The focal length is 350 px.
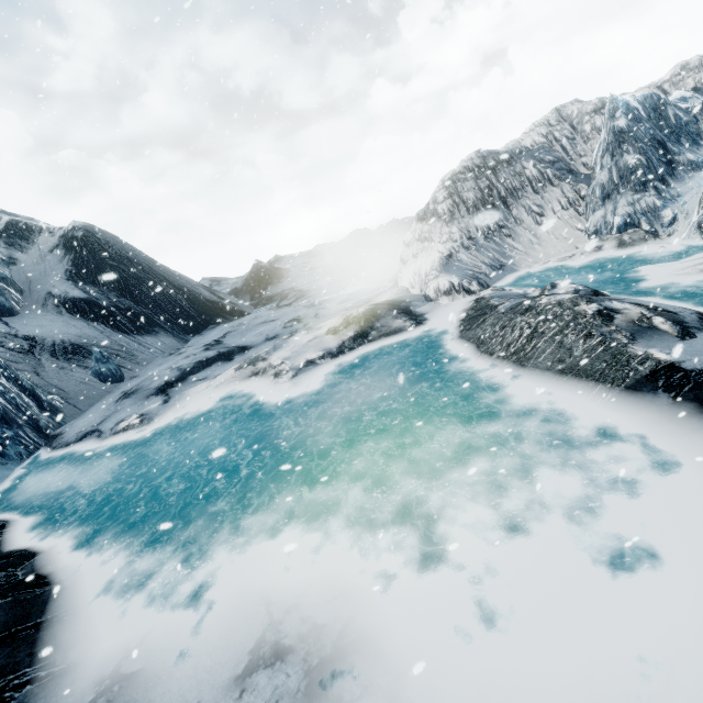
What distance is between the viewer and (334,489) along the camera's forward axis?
630cm

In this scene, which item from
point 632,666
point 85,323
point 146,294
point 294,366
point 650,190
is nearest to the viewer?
point 632,666

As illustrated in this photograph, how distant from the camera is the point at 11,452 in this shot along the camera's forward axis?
519 inches

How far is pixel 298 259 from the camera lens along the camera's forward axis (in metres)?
64.3

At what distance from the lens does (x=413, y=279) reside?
1689cm

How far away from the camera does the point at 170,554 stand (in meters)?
6.17

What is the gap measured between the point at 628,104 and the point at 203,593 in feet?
73.5

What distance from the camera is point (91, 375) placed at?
18.7 meters

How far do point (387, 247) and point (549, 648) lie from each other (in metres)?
39.3

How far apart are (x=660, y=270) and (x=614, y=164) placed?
7.81m

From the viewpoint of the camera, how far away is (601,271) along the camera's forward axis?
1169 cm

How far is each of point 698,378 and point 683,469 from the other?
5.55ft

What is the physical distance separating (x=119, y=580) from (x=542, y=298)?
397 inches

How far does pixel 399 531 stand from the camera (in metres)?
5.00

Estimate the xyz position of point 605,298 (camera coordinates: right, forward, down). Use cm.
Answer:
(581, 803, -122)

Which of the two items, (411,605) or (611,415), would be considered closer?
(411,605)

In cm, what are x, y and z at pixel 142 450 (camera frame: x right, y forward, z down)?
(-649, 1090, 308)

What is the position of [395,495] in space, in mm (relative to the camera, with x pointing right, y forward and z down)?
(717, 5664, 2328)

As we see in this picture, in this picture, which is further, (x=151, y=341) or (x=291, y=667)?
(x=151, y=341)

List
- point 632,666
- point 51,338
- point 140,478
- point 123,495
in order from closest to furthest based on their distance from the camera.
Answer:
point 632,666 → point 123,495 → point 140,478 → point 51,338

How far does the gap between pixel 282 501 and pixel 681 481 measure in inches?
229

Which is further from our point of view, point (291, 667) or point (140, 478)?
point (140, 478)

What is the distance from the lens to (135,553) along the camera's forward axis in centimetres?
650
